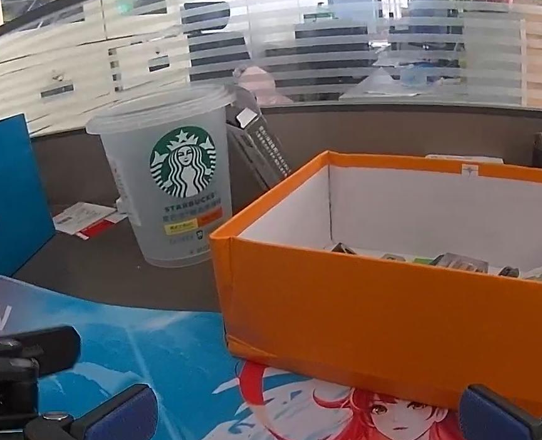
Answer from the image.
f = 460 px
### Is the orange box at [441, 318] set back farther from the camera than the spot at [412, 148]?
no

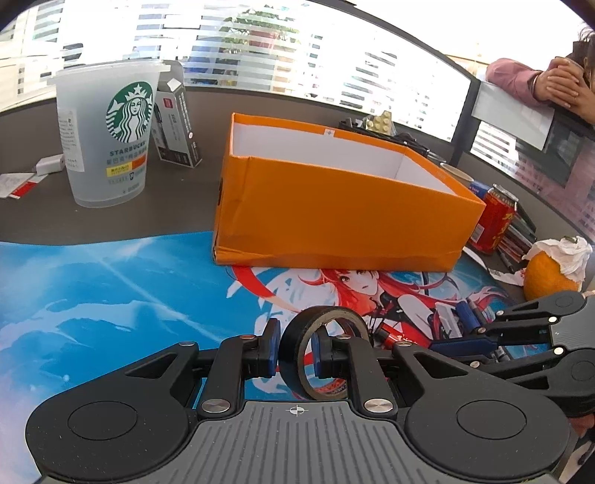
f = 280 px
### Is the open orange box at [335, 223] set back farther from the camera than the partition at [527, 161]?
no

